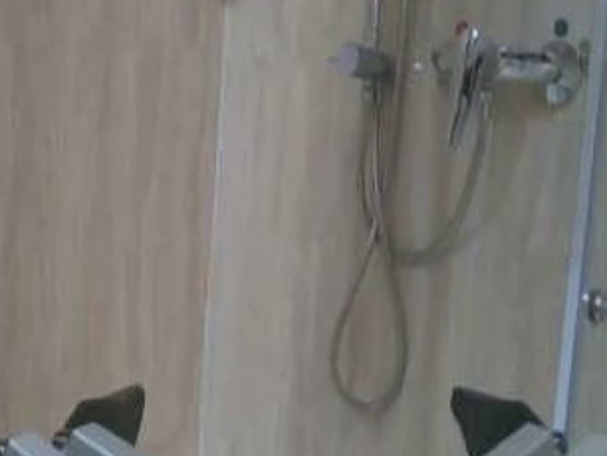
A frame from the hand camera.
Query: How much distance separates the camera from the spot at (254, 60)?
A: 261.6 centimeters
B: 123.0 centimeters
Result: B
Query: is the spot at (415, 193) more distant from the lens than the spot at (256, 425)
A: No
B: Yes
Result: A
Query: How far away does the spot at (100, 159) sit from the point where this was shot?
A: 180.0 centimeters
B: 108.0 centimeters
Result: B
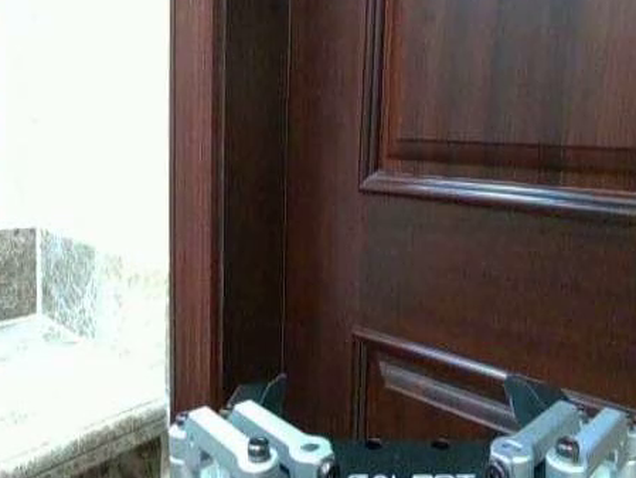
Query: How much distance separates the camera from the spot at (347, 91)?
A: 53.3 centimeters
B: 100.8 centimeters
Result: A
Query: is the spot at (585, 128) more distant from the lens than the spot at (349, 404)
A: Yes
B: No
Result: B
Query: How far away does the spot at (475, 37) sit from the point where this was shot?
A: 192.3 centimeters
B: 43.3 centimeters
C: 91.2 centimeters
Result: B
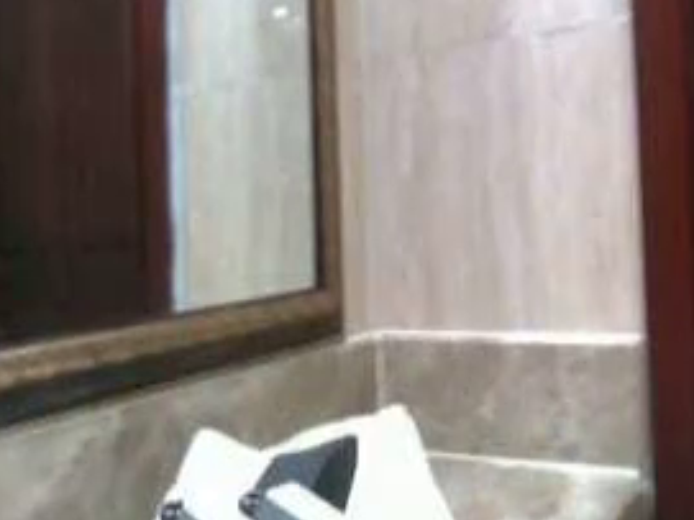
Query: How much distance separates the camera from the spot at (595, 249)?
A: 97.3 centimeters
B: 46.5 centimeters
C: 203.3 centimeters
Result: A
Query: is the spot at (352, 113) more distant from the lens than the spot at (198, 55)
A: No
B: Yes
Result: A
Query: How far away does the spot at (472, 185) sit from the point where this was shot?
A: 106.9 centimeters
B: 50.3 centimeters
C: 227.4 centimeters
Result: A
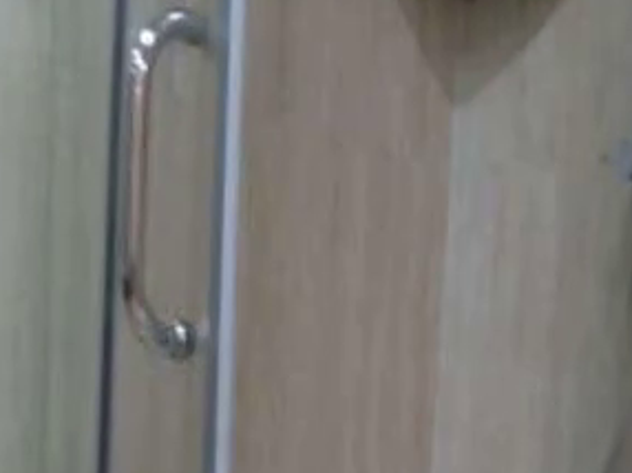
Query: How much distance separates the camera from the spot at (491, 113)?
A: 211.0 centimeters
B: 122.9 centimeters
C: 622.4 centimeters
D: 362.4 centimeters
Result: B
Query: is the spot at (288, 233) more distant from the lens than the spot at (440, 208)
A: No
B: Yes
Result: A
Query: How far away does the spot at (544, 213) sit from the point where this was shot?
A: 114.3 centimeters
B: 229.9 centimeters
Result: A
